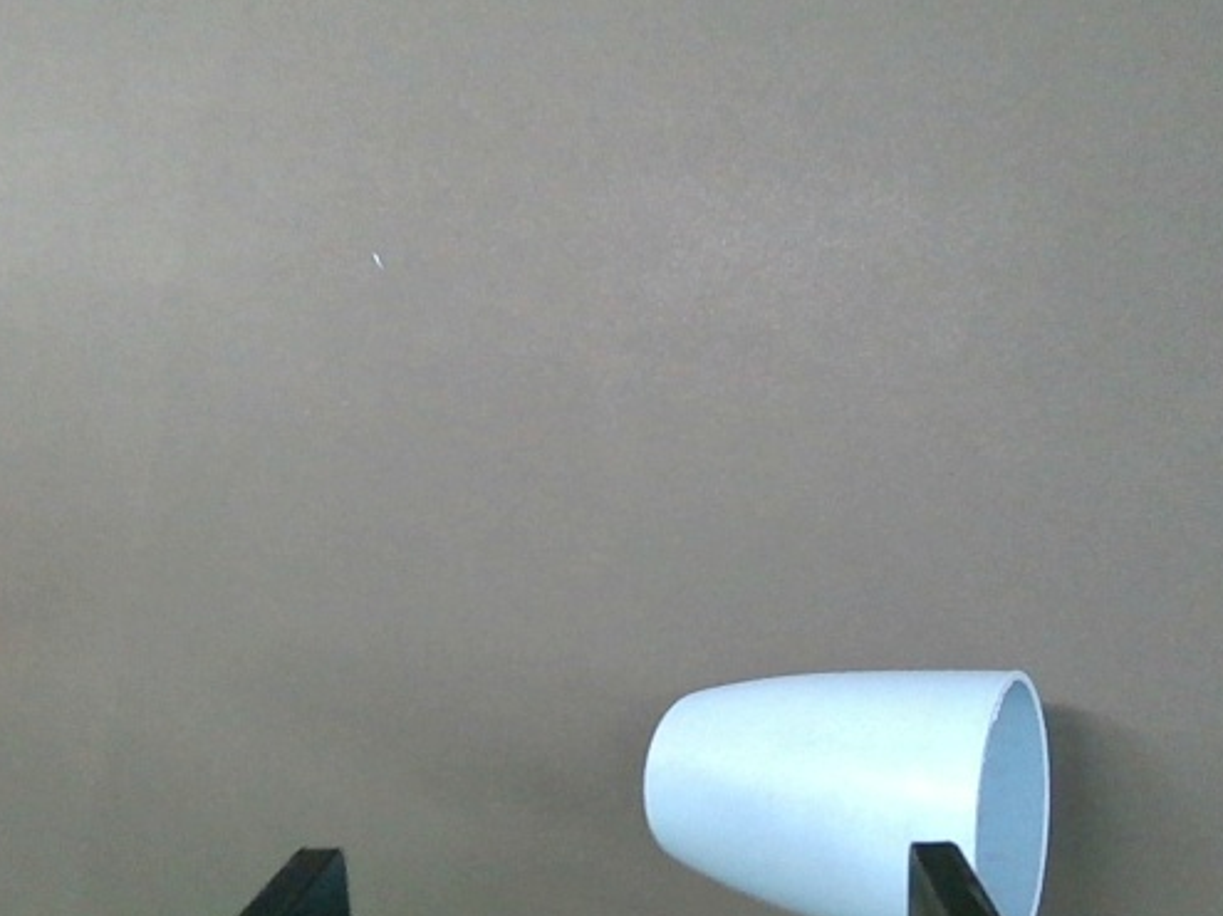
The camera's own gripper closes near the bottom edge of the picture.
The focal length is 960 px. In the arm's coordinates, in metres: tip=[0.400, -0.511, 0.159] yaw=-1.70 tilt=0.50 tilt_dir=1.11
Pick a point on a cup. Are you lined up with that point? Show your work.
Cup: pixel (793, 788)
Going straight down, the gripper lands at: (829, 804)
Error right in the image ~ -0.011 m
Error up in the image ~ 0.004 m
Image right, in the arm's axes = (cos(yaw), sin(yaw)) = (cos(-1.70), sin(-1.70)) = (-0.129, -0.992)
Image up, in the arm's axes = (-sin(yaw), cos(yaw)) = (0.992, -0.129)
Move = error right * image right + error up * image up = -0.011 * (-0.129, -0.992) + 0.004 * (0.992, -0.129) = (0.005, 0.010) m
Goal = tip + move = (0.400, -0.511) + (0.005, 0.010) = (0.405, -0.501) m
Length of the move = sqrt(0.005**2 + 0.010**2) = 0.011 m
Lined up (within 0.02 m)? 0.011 < 0.02, so yes
